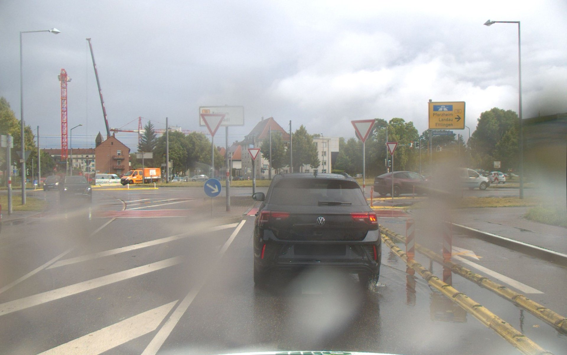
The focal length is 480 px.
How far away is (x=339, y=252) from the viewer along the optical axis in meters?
5.99

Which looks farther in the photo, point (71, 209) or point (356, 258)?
point (71, 209)

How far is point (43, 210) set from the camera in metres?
24.2

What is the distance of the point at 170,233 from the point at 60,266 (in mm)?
4272

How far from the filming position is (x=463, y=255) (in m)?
9.20

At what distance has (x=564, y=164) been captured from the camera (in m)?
73.3

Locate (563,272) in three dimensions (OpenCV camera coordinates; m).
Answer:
(4.46, 1.50, 7.74)

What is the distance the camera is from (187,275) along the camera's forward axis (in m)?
6.98

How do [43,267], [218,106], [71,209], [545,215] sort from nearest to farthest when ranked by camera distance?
[43,267] < [545,215] < [218,106] < [71,209]

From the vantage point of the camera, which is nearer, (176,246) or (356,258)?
(356,258)

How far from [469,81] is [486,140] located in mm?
2381

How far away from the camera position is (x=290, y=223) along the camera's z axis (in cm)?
607

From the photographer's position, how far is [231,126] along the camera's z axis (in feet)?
64.5

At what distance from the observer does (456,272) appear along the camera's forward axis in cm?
826

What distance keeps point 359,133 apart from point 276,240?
10126 millimetres

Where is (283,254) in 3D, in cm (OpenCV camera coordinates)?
(-6, 97, 607)

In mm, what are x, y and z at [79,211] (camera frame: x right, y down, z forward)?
(-13871, 2305, 31681)

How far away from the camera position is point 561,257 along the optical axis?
29.4 feet

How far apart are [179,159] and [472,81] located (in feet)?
39.6

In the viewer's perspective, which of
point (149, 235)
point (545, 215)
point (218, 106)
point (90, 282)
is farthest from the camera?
point (218, 106)

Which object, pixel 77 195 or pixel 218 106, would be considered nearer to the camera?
pixel 218 106

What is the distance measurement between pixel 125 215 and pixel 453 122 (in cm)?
1393

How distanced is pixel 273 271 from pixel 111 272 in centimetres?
299
